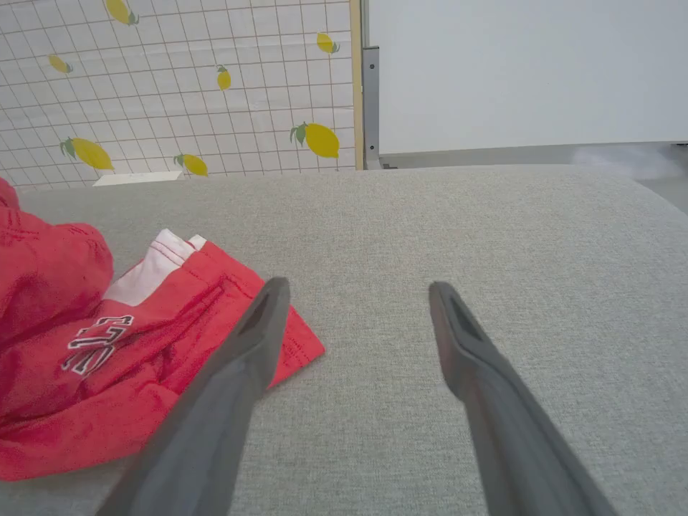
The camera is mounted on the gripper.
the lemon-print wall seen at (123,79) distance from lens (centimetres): 77.4
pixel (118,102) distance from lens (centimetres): 80.5
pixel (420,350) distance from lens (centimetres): 21.0
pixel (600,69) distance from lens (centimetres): 92.5
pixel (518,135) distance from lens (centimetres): 104.7
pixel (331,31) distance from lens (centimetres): 72.2
